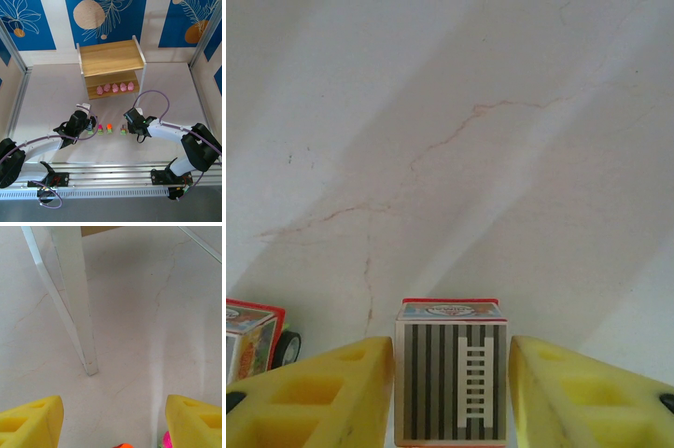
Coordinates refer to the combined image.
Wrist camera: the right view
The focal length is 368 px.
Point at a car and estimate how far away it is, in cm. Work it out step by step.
Pixel: (452, 373)
Opposite edges: (395, 372), (505, 372)
Apparent size = 505 - 395 = 110 px
True size: about 2.5 cm
Distance from the camera = focal length * true size / apparent size = 368 * 2.5 / 110 = 8.4 cm
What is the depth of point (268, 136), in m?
0.12
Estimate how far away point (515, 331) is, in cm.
11.9
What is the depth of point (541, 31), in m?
0.12
